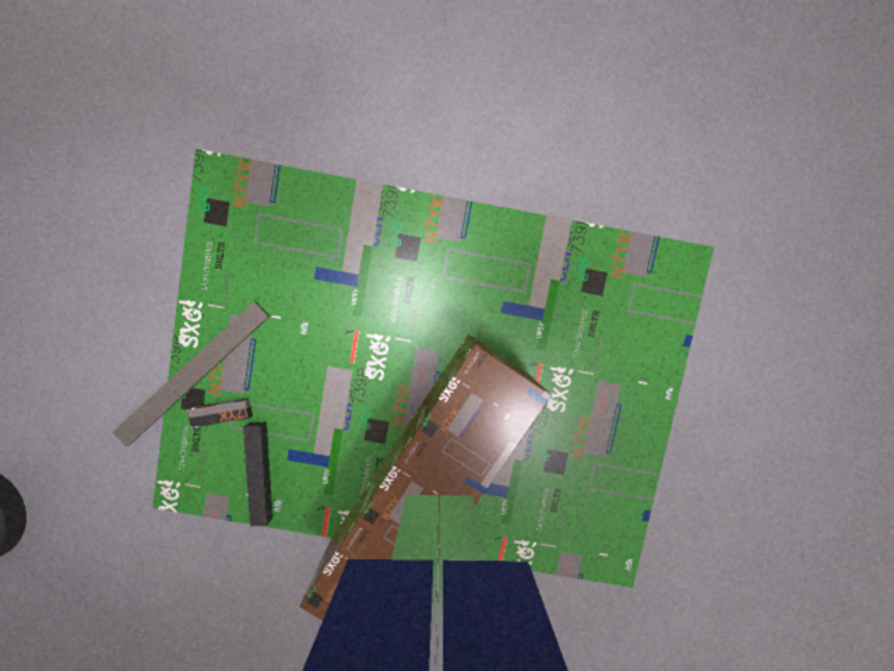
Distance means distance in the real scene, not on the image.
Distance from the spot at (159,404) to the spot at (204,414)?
4.1 centimeters.
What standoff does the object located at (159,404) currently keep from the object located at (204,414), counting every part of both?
1.2 centimeters.
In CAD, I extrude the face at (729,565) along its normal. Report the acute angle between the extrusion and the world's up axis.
0 degrees.
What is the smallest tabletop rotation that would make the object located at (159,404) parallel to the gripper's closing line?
43 degrees.
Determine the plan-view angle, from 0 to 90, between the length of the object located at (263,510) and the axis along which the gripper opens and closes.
88 degrees.
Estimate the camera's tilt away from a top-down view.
5 degrees.
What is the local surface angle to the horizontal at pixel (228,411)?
1 degree.
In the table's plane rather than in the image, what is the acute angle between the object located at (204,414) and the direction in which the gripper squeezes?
10 degrees.
